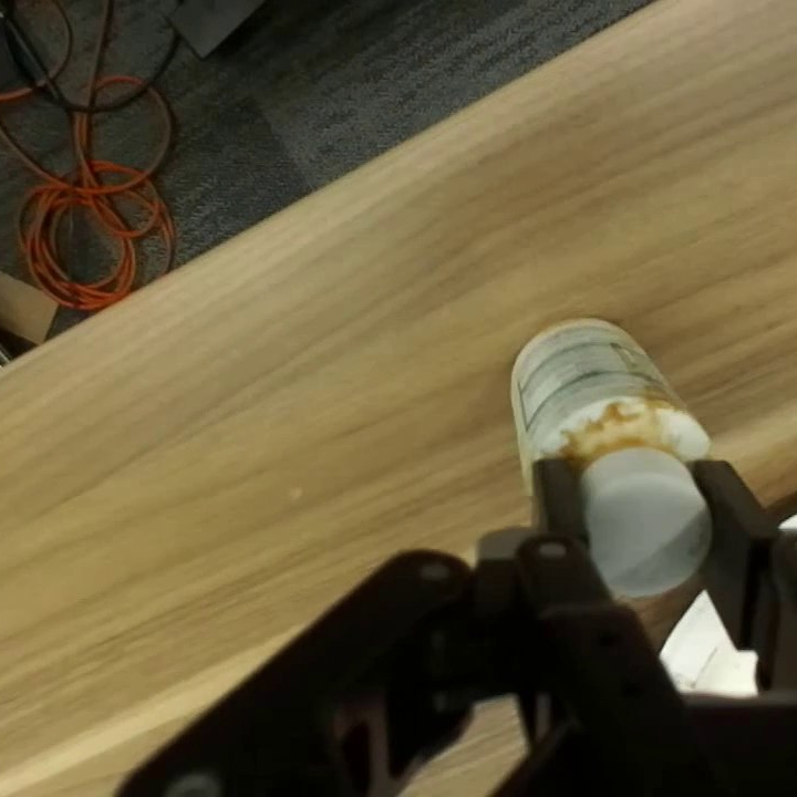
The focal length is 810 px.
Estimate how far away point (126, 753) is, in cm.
29.0
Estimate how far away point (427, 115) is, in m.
1.24
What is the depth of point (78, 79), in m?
1.22
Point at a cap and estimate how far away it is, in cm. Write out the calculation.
Pixel: (644, 505)
Edges: (633, 448), (661, 591)
Size in pixels = √((661 − 633)² + (591 − 448)²) = 146 px
Physical size ≈ 2.8 cm
Depth = focal length × physical size / size in pixels = 810 × 2.8 / 146 = 15.5 cm
